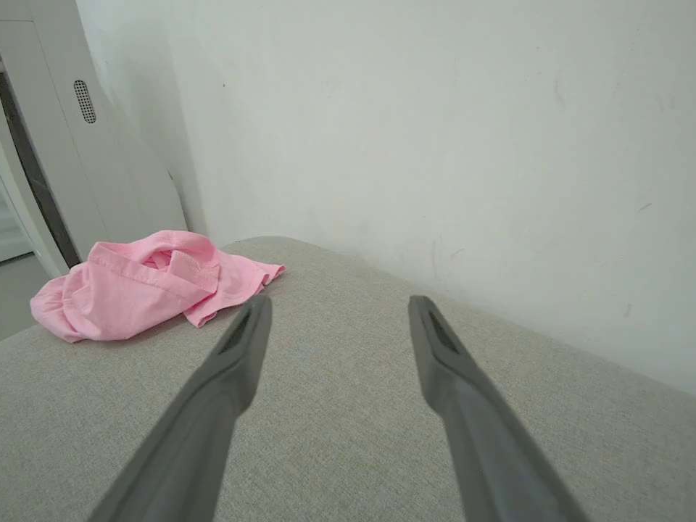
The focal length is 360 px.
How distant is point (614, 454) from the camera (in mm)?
247

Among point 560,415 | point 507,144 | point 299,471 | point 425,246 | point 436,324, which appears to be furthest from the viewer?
point 425,246

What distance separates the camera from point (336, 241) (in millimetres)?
723

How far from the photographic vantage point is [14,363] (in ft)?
1.089

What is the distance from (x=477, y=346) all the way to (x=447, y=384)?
0.973ft

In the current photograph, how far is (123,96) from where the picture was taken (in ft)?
3.544

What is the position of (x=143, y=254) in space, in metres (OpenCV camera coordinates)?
(-0.214, -0.006, 0.369)

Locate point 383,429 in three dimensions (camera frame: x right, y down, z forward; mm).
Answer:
(25, 121, 256)

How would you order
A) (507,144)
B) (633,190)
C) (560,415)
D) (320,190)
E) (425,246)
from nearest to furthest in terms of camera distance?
(560,415) < (633,190) < (507,144) < (425,246) < (320,190)

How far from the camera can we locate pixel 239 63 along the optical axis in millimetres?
702

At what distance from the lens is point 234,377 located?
81 mm

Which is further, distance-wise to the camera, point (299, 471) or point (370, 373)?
point (370, 373)

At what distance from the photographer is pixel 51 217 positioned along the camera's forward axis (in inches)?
31.17

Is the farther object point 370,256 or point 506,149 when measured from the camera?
point 370,256

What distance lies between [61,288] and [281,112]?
0.472 metres

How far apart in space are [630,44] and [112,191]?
0.986 metres

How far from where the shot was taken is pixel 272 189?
2.607 ft

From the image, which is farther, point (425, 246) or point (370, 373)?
point (425, 246)

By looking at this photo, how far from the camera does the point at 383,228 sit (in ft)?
2.077

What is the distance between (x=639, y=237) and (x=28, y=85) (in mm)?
1023

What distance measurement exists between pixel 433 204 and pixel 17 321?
1224 millimetres

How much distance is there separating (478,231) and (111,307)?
46.5 cm

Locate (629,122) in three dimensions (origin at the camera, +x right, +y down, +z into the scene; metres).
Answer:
(0.292, -0.143, 0.364)
